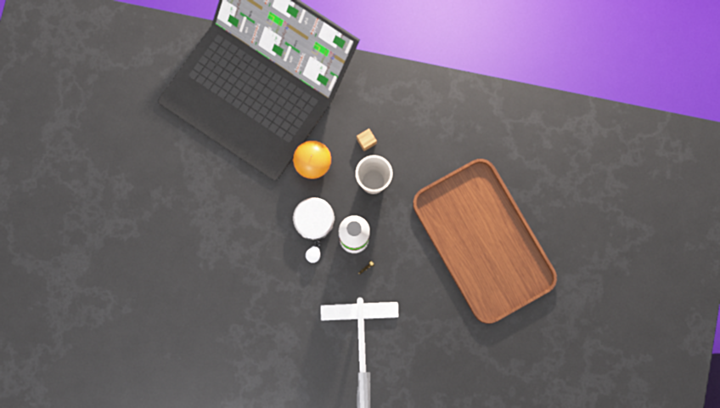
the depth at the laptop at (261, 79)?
About 2.36 metres.
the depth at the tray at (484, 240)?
About 2.32 metres.
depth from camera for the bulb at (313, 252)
About 2.29 metres.
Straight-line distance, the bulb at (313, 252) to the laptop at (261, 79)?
About 0.39 metres.
